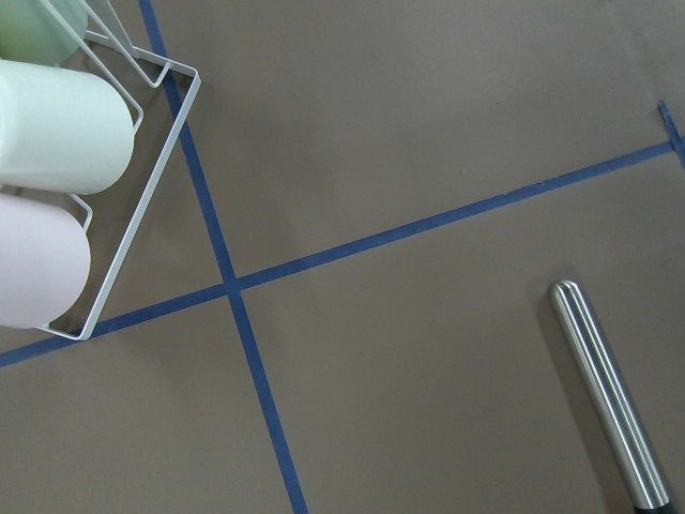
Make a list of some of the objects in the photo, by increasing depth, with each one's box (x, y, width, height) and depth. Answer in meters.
- white cup: [0, 194, 91, 135]; 0.259 m
- white cup: [0, 60, 134, 134]; 0.261 m
- light green cup: [0, 0, 88, 65]; 0.298 m
- silver metal rod: [549, 281, 120, 230]; 0.366 m

